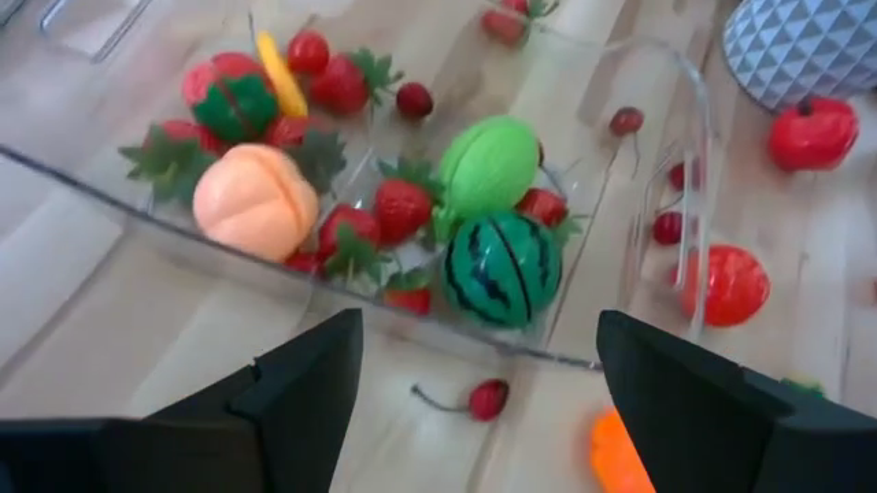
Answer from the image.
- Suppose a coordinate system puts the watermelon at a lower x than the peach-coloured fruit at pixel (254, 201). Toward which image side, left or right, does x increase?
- Left.
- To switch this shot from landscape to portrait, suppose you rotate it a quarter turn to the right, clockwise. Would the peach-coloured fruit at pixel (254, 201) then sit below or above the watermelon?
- Above.
